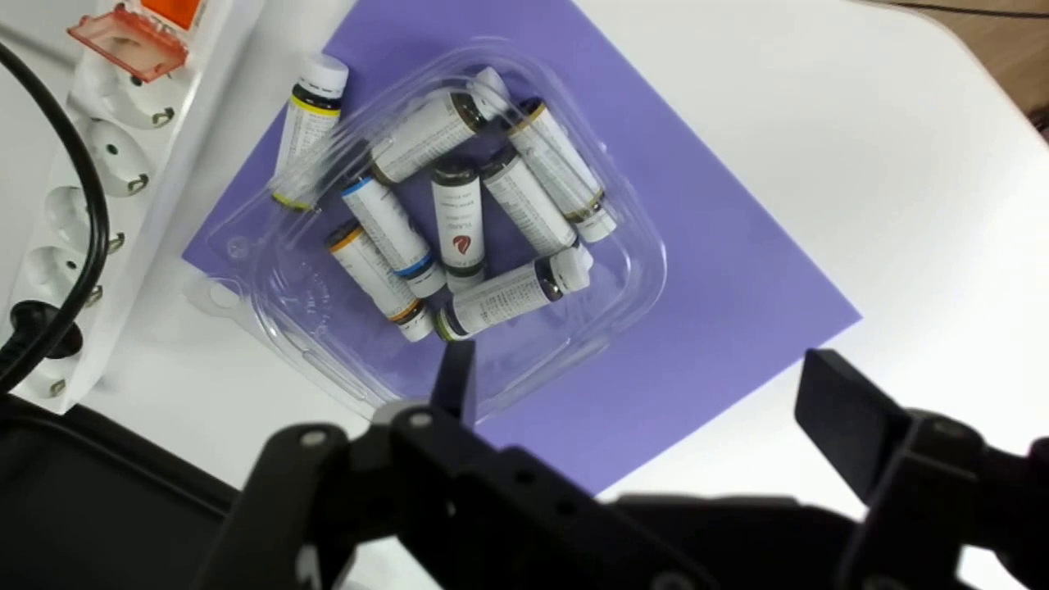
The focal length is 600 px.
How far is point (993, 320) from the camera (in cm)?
36.8
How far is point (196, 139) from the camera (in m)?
0.318
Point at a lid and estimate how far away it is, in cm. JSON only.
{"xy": [322, 70], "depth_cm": 29.5}
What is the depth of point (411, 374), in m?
0.404
